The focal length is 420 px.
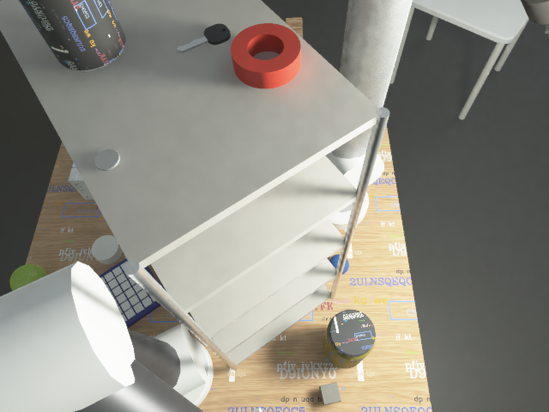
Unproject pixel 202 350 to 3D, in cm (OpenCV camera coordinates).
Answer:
(-13.3, 26.6, 76.4)

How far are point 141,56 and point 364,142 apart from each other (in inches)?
15.39

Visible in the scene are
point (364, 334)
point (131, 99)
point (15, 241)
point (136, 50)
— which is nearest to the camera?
point (131, 99)

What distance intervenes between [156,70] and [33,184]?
70.38 inches

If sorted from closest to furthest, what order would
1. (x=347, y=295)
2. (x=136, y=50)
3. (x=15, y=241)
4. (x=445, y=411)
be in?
(x=136, y=50), (x=347, y=295), (x=445, y=411), (x=15, y=241)

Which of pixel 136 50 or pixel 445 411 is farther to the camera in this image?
pixel 445 411

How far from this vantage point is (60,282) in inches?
11.97

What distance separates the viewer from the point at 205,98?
0.36 meters

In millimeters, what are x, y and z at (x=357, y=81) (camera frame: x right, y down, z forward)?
(110, -166, 553)

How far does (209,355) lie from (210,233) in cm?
42.2

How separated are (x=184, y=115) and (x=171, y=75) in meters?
0.05

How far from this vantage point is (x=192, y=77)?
1.227ft

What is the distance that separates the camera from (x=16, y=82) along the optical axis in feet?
7.16

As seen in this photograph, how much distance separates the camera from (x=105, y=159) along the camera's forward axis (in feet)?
1.09

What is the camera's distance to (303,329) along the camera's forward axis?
80.8 centimetres

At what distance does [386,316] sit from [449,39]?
1884 mm

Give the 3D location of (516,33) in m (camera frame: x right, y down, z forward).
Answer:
(0.901, -0.643, 1.544)

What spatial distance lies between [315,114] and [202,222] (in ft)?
0.43

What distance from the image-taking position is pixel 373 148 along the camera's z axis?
1.248 ft

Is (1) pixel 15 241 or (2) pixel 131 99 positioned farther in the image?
(1) pixel 15 241

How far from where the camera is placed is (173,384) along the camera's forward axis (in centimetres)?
63.7

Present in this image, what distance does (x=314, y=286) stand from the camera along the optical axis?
2.285ft
